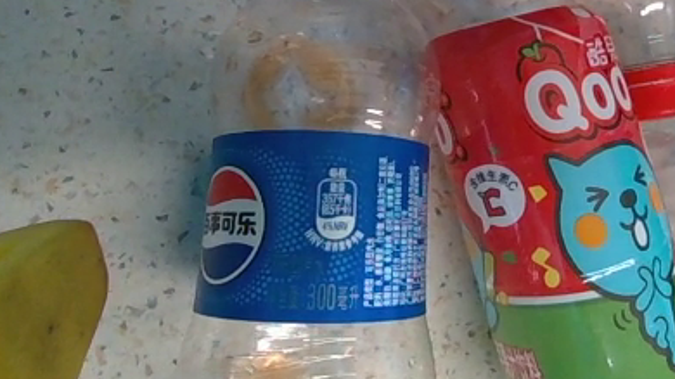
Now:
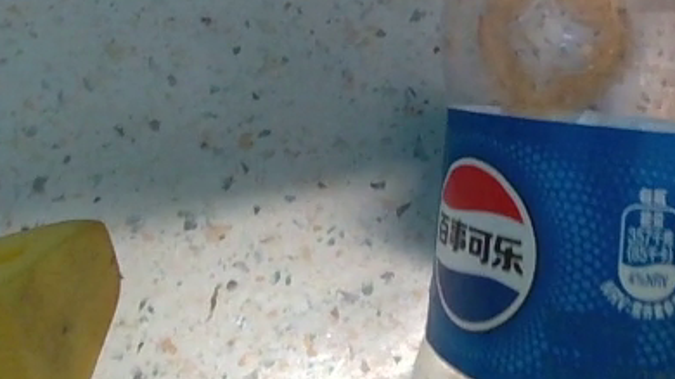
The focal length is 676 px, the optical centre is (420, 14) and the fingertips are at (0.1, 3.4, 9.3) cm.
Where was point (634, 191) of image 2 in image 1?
[326, 170]
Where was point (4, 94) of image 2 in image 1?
out of view
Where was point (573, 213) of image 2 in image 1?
[288, 188]
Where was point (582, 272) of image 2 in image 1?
[293, 225]
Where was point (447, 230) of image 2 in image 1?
[209, 222]
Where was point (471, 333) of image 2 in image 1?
[221, 285]
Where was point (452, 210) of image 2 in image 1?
[212, 207]
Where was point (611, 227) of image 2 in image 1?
[312, 194]
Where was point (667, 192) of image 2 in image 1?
[346, 170]
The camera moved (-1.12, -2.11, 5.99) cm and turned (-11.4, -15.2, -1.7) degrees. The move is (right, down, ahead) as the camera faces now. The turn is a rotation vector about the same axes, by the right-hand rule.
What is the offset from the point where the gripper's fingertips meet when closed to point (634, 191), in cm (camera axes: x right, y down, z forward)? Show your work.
Match in image 1: (326, 170)
Lens distortion: small
Without the rotation = (326, 170) rotated by (11.4, 15.2, 1.7) degrees = (505, 32)
Disparity in y = 32 - 191 = -159 px
Pixels from centre = 32 - 14 = 18 px
Depth = (focal length × move down - pixels from centre × move ahead) / disparity = (676 × (-2.11) - 18 × 5.99) / (-159) = (-1426.36 - 107.82) / (-159) = -1534.18 / (-159) = 9.6 cm
Right of the camera = (x - centre x) × depth / focal length = (634 - 420) × 9.6 / 676 = 3.0 cm
Down from the camera = (y - centre y) × depth / focal length = (191 - 14) × 9.6 / 676 = 2.5 cm
Offset = (right, down, depth) - fingertips = (3.0, 2.5, 9.6) - (0.1, 3.4, 9.3) = (2.9, -0.9, 0.3) cm
Would closing now pinch that exact spot? maybe
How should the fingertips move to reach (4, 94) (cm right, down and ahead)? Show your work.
Match in image 1: out of view, so can't triangulate
Depth by eye ≈ 13.0 cm
Right of the camera = (x - centre x) × depth / focal length = (4 - 420) × 13.0 / 676 = -8.0 cm
Down from the camera = (y - centre y) × depth / focal length = (94 - 14) × 13.0 / 676 = 1.5 cm
Offset = (right, down, depth) - fingertips = (-8.0, 1.5, 13.0) - (0.1, 3.4, 9.3) = (-8.1, -1.9, 3.7) cm
Would closing now pinch that exact spot? no
